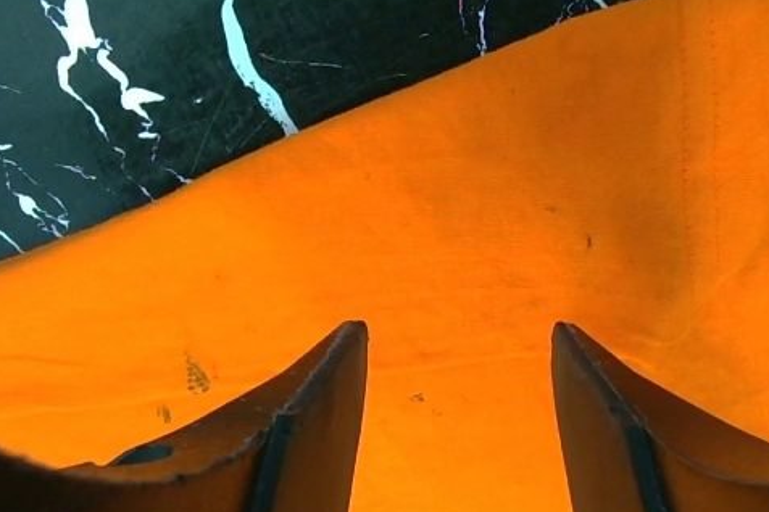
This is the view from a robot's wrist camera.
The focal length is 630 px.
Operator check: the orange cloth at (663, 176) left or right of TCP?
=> I'd say right.
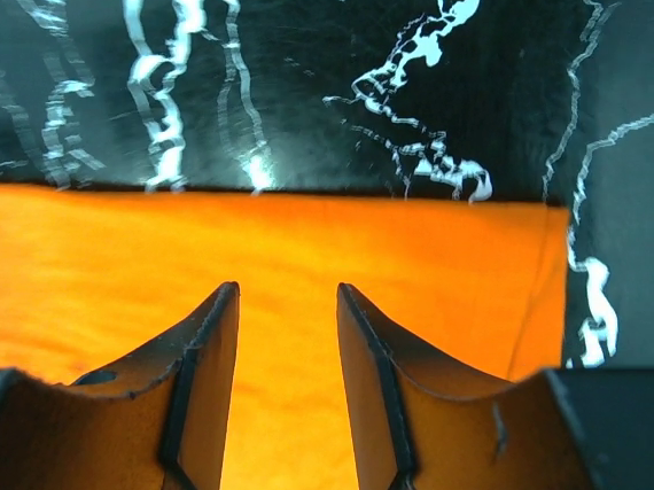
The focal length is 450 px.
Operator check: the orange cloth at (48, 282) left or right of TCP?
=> I'd say left.
